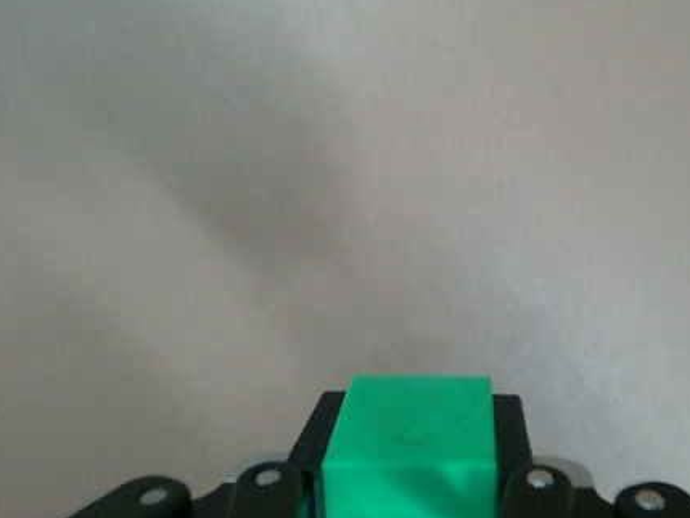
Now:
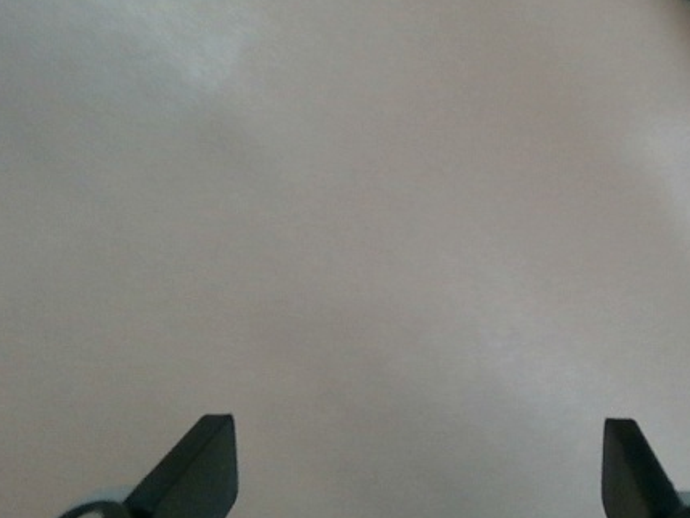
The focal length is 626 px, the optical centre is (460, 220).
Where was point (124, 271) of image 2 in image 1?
[227, 266]
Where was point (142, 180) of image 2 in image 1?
[268, 141]
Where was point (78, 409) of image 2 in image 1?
[143, 441]
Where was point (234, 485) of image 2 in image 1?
on the gripper
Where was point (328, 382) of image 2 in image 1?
hidden
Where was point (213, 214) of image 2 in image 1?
[360, 203]
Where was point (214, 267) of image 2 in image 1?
[351, 278]
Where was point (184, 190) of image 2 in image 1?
[325, 163]
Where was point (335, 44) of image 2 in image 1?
out of view
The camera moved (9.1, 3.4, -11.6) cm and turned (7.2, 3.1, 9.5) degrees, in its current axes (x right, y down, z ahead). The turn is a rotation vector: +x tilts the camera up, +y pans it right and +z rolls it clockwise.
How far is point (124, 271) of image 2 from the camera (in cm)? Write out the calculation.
Match in image 1: (227, 266)
Lens distortion: small
Corrected for the turn = (227, 266) rotated by (-7.2, -3.1, -9.5) degrees = (200, 391)
Shift in y = 391 - 271 = 120 px
Pixels from centre = 391 - 220 = 171 px
Depth = (focal length * move down - pixels from centre * move ahead) / shift = (626 * 3.4 - 171 * (-11.6)) / 120 = (2128.4 - (-1983.6)) / 120 = 4112 / 120 = 34.3 cm
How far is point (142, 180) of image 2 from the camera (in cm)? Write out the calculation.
Match in image 1: (268, 141)
Lens distortion: small
Corrected for the turn = (268, 141) rotated by (-7.2, -3.1, -9.5) degrees = (227, 255)
Shift in x = 227 - 142 = 85 px
Pixels from centre = 227 - 460 = -233 px
Depth = (focal length * move right - pixels from centre * move ahead) / shift = (626 * 9.1 - (-233) * (-11.6)) / 85 = (5696.6 - 2702.8) / 85 = 2993.8 / 85 = 35.2 cm
